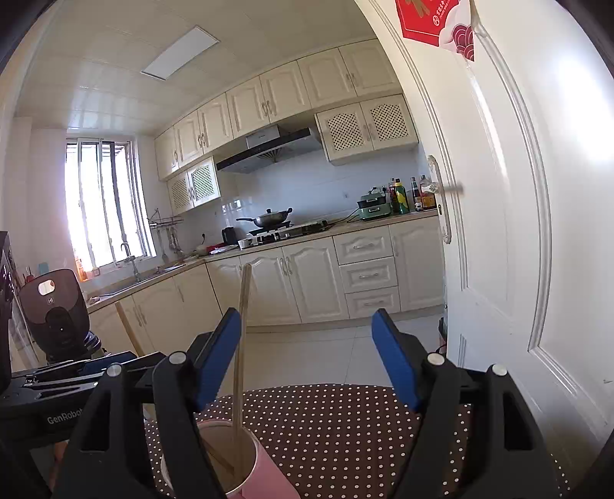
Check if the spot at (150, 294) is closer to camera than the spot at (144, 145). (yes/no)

Yes

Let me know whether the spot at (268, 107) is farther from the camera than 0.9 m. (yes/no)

Yes

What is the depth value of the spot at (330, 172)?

It's about 1.93 m away.

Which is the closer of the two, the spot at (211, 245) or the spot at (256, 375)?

Going with the spot at (256, 375).

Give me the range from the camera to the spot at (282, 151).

1.75 m.

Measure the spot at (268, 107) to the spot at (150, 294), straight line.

I get 1.64 m.

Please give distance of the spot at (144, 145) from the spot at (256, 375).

Somewhere around 2.39 m.

